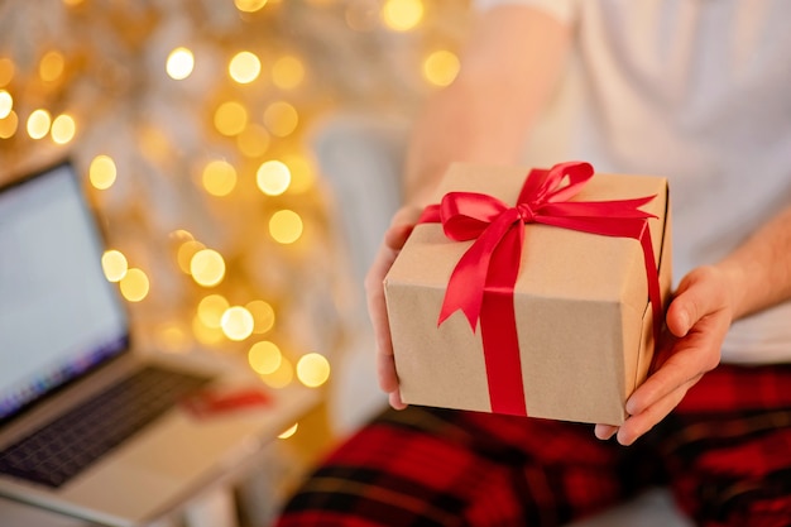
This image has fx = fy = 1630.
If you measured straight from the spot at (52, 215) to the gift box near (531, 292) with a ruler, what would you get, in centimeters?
roughly 58.7 centimeters
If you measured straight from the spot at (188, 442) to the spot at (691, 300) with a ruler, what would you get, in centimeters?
roughly 54.0 centimeters
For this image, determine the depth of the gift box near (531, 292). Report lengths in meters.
About 0.983 meters from the camera.
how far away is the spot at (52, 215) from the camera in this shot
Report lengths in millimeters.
It's roughly 1425 millimeters from the lens.
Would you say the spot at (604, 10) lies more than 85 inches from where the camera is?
nope
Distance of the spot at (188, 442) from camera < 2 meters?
yep
